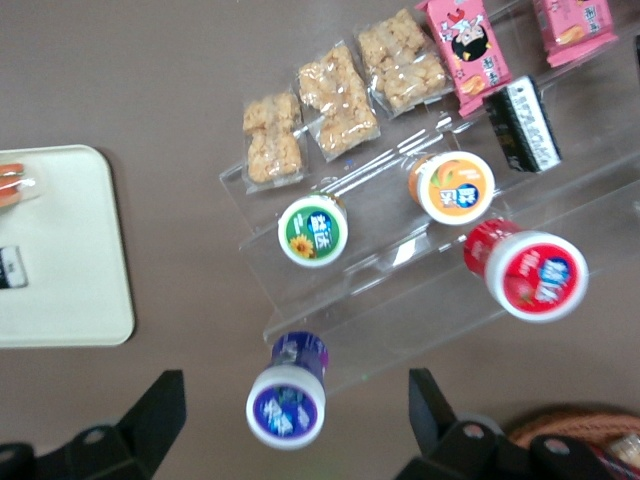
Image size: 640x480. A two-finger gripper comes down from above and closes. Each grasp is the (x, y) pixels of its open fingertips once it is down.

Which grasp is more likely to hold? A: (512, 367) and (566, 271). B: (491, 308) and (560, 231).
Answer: B

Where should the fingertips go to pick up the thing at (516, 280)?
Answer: [[486, 311], [556, 220]]

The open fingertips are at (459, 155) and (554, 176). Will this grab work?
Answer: No

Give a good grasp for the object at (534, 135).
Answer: [[467, 119], [566, 133]]

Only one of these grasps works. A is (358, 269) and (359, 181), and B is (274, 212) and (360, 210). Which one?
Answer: B

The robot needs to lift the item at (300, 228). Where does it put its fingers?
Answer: [[282, 199], [352, 253]]

